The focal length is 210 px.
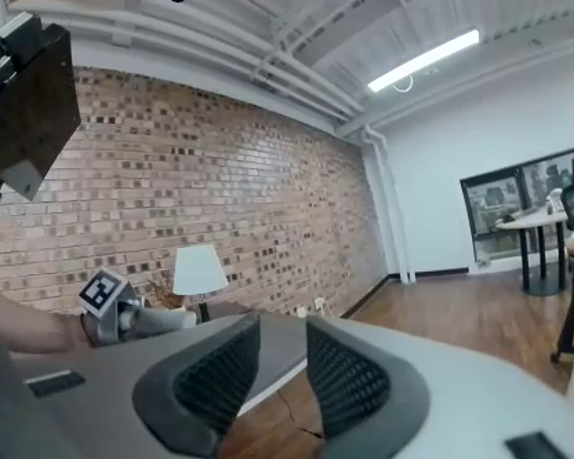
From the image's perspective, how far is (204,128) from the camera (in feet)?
4.58

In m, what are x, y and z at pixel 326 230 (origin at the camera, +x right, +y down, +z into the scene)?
(0.428, 0.017, 2.242)

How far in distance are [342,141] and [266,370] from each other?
122.64 inches

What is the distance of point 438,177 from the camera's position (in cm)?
248.0

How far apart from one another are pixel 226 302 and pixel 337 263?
1433mm

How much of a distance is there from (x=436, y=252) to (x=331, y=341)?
330.9 cm

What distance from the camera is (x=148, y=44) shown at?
107.2 cm

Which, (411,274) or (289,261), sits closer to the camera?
(289,261)

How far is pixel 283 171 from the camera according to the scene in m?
1.92

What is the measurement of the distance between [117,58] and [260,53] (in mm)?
1127

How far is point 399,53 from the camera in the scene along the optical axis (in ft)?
5.91

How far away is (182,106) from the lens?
127.9cm

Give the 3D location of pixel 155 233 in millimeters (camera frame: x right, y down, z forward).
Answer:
(-768, 33, 1086)

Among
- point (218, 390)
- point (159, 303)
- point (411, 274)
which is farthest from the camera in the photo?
point (411, 274)

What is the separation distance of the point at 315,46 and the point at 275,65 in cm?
53.0

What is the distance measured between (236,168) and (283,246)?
29.62 inches

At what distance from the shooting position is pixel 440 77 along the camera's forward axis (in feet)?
5.96

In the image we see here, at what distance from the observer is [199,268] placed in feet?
2.38

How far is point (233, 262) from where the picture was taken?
1425 millimetres

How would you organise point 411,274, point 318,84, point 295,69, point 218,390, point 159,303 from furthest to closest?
point 411,274 → point 318,84 → point 295,69 → point 159,303 → point 218,390

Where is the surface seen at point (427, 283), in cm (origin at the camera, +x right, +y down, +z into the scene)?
(197.6, 78.1, 262.4)

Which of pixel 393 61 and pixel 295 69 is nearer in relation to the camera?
pixel 295 69

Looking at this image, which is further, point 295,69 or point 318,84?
point 318,84
